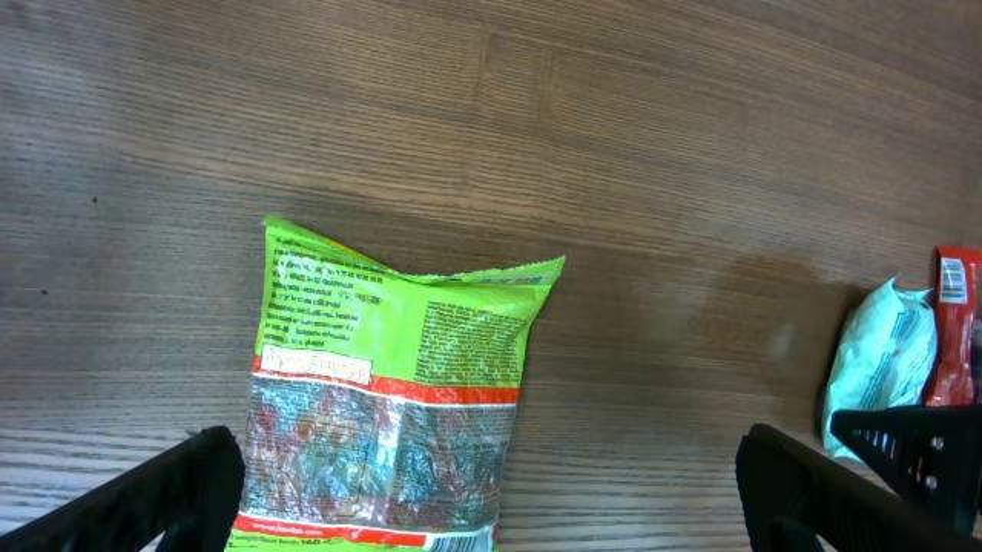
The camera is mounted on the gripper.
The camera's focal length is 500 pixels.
In the gripper's forward direction, the gap from the tips to the small red packet at (x=949, y=391) measures 21.8 cm.
The sideways correction needed to align the end effector with the small red packet at (x=949, y=391) is 33.5 cm to the right.
The remaining forward travel before the fingers are even with the bright green printed snack bag at (x=390, y=347) is 12.0 cm.
